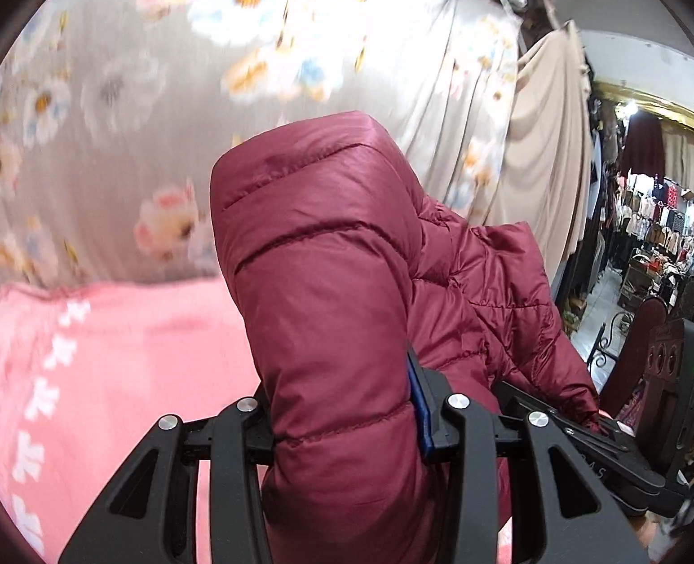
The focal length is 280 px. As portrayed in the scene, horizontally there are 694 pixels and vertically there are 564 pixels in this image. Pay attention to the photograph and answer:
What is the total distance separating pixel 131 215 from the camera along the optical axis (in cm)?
48.7

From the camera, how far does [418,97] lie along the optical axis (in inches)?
26.18

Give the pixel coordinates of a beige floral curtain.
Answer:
(217, 76)

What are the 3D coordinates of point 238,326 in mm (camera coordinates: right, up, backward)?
(-248, -102, -591)

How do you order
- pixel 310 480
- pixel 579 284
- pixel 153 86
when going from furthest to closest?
1. pixel 579 284
2. pixel 153 86
3. pixel 310 480

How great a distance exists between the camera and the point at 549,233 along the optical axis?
0.849 metres

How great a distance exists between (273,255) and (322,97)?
650 mm

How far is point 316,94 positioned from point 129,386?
0.751m

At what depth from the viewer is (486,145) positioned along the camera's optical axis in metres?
0.710

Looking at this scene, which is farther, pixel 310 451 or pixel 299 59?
pixel 299 59

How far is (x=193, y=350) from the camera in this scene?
0.495 metres

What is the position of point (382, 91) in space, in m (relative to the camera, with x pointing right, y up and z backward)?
(0.095, 0.519, -0.619)

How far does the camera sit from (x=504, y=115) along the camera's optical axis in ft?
2.164

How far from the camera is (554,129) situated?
64.3 centimetres

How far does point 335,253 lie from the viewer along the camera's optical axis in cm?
9.0

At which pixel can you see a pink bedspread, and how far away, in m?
[126,359], 0.420 m

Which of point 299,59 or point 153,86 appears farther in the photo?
point 299,59

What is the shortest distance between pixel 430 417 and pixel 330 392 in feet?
0.106

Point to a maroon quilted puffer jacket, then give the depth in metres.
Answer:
(320, 274), 0.087 metres

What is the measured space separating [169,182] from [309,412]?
0.628 m
